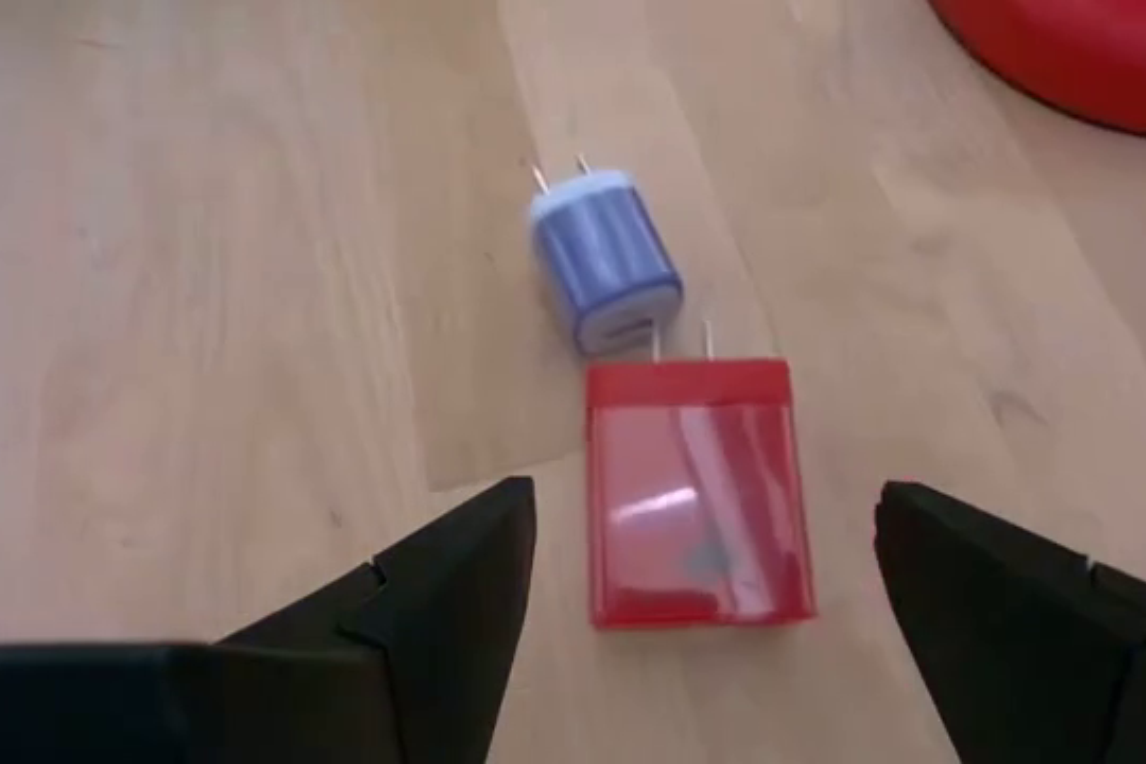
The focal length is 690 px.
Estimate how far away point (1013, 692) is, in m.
0.072
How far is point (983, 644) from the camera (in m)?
0.077
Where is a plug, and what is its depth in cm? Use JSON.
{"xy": [605, 264], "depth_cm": 15.6}
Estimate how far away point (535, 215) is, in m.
0.164
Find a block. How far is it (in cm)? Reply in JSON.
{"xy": [699, 516], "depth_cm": 13.3}
